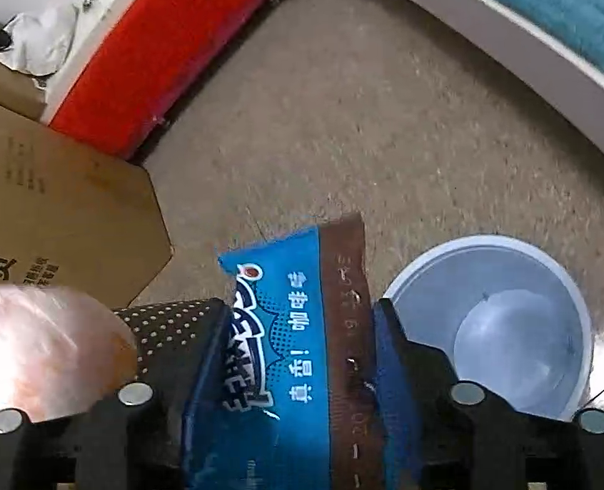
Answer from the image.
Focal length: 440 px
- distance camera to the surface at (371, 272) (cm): 79.6
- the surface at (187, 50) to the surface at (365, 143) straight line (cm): 58.1
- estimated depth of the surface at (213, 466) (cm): 9.4
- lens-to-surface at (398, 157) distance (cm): 81.5
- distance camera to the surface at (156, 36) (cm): 100.2
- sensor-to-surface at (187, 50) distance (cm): 107.8
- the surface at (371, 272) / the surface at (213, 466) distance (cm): 71.7
